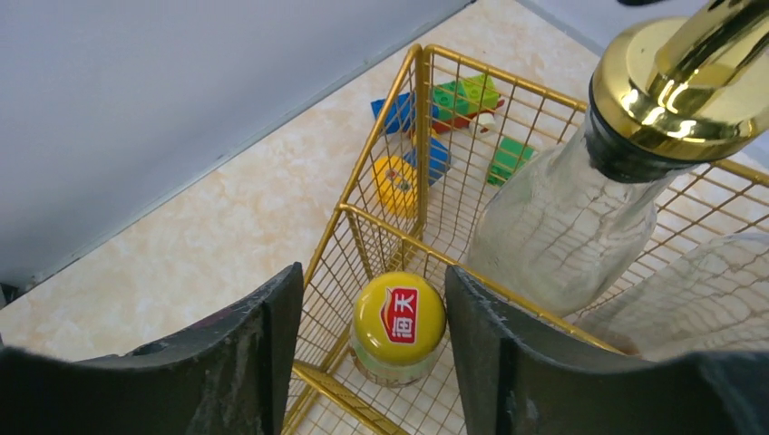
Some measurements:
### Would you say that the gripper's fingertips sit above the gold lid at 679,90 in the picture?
No

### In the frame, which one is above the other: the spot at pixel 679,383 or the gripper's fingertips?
The gripper's fingertips

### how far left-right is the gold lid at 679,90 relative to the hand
Right: 6.2 cm

